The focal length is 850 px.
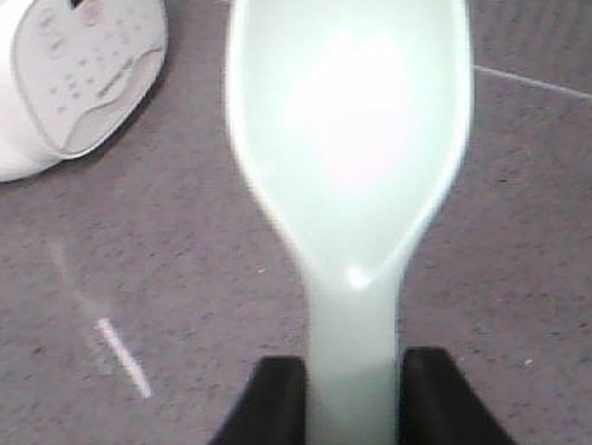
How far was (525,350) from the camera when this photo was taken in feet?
1.675

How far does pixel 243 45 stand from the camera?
130mm

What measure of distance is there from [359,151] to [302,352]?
410mm

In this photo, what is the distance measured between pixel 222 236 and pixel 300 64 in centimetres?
46.8

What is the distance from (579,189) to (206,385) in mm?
284

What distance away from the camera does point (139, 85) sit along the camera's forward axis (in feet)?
2.145

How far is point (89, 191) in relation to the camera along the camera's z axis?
2.082 ft

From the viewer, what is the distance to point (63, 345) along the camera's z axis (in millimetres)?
551

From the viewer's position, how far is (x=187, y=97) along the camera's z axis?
0.690 meters

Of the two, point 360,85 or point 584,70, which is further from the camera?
point 584,70

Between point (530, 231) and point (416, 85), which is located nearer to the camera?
point (416, 85)

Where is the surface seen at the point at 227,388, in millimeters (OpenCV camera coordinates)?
(-40, 99, 517)

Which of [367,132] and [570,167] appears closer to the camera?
[367,132]

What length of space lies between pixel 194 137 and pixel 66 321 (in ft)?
0.570

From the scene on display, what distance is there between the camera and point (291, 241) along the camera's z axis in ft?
0.426

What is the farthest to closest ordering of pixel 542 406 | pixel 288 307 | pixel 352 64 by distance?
1. pixel 288 307
2. pixel 542 406
3. pixel 352 64

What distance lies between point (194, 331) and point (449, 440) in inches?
18.21

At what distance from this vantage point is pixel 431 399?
3.98 inches

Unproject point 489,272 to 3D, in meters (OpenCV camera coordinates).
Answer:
(0.125, 0.033, 0.550)

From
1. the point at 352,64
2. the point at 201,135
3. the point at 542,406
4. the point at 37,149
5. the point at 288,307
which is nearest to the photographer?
the point at 352,64

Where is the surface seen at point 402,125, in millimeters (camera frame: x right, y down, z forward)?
(16, -15, 129)

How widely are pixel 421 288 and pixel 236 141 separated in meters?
0.429

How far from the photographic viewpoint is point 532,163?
607 mm
